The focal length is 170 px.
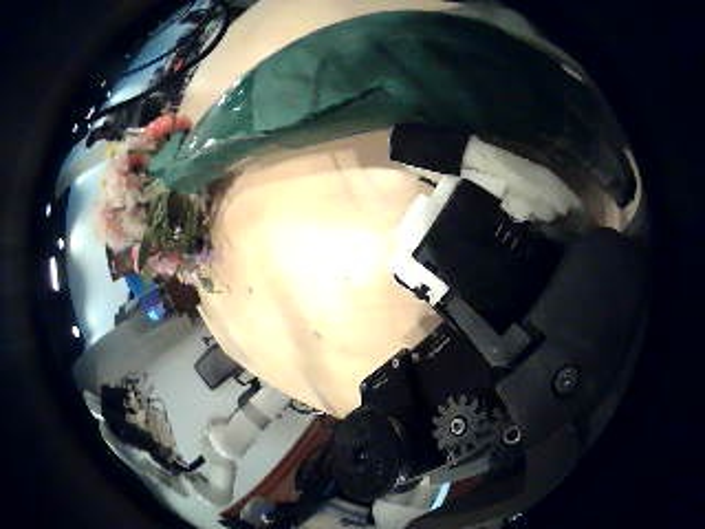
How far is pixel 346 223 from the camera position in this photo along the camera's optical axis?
89 millimetres

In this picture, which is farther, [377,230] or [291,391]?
[291,391]

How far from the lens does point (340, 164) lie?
78mm

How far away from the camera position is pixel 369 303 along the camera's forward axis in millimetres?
102

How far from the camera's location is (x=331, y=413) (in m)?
0.233

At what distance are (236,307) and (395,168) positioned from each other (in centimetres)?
27.1

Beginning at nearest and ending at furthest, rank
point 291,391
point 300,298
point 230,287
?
point 300,298, point 230,287, point 291,391

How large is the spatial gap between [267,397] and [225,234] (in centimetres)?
48.9

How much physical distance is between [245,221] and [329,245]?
0.089 metres

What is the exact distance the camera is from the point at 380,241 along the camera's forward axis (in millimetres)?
84

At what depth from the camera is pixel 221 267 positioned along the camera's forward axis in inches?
7.80

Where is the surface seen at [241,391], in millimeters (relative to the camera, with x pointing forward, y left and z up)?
(1414, 1253, -1545)

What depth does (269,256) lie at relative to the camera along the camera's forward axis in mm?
132

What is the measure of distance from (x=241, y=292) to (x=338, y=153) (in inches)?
7.82

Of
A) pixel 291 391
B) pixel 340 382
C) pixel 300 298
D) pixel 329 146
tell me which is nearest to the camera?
pixel 329 146

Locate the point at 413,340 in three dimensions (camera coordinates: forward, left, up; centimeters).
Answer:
(9.7, -4.2, -5.2)

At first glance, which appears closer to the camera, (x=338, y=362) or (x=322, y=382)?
(x=338, y=362)

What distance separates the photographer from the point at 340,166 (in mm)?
78

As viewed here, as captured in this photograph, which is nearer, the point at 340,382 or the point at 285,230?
the point at 285,230

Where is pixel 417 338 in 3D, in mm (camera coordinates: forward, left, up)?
(95, -44, -49)

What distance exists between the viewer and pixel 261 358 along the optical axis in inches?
10.67

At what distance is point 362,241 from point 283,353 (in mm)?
203

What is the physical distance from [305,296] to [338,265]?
4.6cm
